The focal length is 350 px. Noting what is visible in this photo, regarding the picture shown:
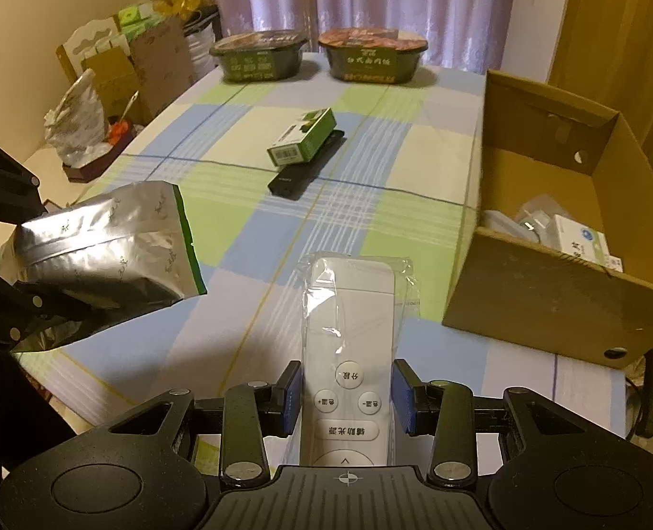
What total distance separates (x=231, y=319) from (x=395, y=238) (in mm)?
194

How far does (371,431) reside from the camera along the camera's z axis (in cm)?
11.8

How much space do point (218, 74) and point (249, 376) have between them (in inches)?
27.62

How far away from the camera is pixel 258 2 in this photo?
1311 millimetres

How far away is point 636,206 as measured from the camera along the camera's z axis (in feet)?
0.955

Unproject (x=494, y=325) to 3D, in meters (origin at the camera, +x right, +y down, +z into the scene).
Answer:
(0.147, 0.053, 0.287)

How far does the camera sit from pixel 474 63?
4.290 feet

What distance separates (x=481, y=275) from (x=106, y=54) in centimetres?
137.4

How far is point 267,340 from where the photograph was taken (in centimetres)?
32.3

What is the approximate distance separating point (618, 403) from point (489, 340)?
0.159 m

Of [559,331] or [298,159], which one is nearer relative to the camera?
[559,331]

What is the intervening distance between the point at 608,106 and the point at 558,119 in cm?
38.2

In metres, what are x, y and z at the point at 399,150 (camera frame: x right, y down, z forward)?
(0.103, -0.165, 0.486)

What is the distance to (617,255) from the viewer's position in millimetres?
326

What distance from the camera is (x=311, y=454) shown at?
0.382ft

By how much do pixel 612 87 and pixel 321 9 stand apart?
1260 mm

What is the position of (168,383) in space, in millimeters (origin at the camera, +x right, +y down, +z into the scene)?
(-151, 110, 300)

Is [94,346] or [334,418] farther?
[94,346]

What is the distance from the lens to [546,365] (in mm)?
280

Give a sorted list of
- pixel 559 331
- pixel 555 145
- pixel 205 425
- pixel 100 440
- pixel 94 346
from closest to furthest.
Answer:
pixel 100 440
pixel 205 425
pixel 559 331
pixel 94 346
pixel 555 145

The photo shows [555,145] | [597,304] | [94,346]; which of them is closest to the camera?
[597,304]

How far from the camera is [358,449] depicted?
0.116 m

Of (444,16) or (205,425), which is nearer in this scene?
(205,425)
